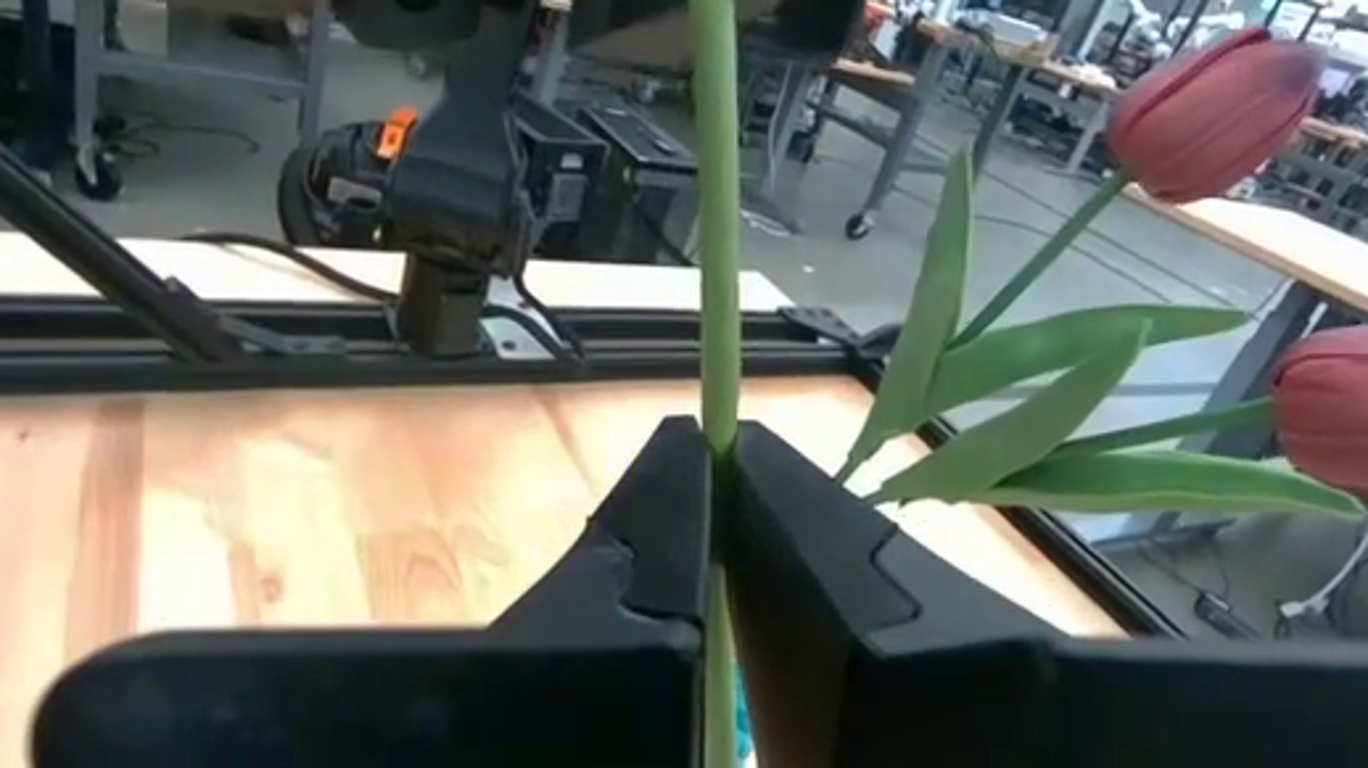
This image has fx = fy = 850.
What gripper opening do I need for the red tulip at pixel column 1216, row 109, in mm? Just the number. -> 33
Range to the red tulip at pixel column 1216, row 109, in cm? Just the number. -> 20.6
